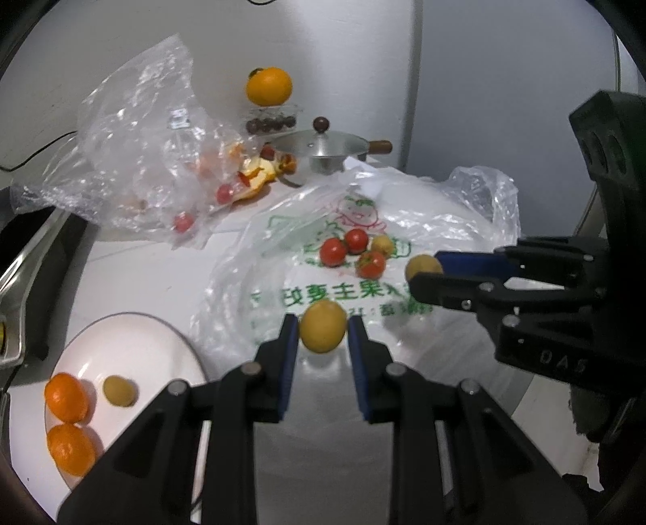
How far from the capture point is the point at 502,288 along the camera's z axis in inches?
3.48

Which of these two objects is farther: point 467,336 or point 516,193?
point 516,193

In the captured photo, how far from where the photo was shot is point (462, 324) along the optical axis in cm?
19.9

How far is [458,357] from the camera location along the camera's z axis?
175mm

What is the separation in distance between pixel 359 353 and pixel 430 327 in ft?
0.456

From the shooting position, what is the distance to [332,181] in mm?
246

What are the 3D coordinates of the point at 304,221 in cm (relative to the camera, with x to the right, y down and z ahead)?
(-1.8, -4.1, 25.3)

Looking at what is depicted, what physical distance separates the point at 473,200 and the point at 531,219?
11.07 inches

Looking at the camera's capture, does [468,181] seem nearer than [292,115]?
Yes

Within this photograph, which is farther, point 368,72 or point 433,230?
point 368,72

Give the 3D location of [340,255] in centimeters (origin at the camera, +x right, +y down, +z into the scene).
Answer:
(1.9, -0.5, 24.6)

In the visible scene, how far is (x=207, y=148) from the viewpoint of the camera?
0.286 meters

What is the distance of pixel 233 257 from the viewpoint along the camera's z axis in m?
0.221

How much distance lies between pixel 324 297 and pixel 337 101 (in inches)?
24.97

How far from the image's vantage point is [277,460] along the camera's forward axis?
119 mm

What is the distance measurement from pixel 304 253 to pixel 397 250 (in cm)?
10.8

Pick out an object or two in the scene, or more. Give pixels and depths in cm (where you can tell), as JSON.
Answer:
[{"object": "small yellow fruit", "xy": [321, 326], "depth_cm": 11.2}, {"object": "crumpled clear bag", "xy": [145, 162]}, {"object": "white plate", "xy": [134, 347], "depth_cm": 15.4}, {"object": "printed plastic bag", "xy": [283, 257], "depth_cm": 24.6}, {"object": "large orange", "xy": [270, 85], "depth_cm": 39.0}, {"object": "lidded steel pot", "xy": [327, 146], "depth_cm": 36.6}]

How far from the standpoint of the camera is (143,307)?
0.203 m
